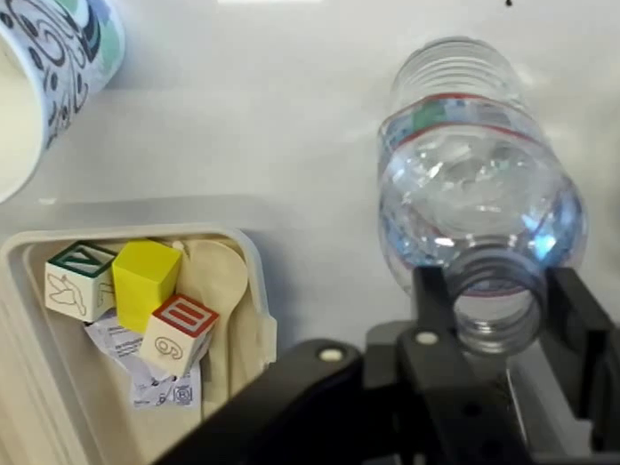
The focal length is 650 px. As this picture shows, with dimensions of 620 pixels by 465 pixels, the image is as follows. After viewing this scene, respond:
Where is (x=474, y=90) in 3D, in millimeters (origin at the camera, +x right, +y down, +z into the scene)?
(57, -49, 223)

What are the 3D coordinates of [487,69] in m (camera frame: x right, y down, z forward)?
(0.071, -0.065, 0.256)

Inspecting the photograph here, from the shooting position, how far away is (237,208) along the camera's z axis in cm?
36.5

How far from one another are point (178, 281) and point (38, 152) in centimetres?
14.8

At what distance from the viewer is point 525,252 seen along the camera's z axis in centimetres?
17.5

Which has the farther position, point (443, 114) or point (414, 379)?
point (443, 114)

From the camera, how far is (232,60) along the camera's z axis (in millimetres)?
328

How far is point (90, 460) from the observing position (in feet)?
1.396

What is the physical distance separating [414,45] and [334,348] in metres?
0.226

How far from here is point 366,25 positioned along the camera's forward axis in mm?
311

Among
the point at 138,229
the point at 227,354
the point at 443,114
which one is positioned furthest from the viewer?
the point at 227,354

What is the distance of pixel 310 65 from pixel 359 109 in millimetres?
33

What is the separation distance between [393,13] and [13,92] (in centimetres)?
17.1

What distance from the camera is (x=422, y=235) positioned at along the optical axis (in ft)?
0.613

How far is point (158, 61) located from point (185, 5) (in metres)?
0.031

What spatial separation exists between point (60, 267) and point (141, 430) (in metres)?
0.142

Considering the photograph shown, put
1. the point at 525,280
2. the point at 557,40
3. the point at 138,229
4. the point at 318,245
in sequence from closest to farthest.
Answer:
the point at 525,280 < the point at 557,40 < the point at 138,229 < the point at 318,245

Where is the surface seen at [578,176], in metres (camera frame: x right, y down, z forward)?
(0.142, -0.030, 0.334)

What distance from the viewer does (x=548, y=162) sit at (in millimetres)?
189

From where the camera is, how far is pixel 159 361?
0.366 m

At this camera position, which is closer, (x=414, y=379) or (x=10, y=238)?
(x=414, y=379)

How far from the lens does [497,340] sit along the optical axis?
6.36 inches

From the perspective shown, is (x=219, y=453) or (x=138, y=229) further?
(x=138, y=229)
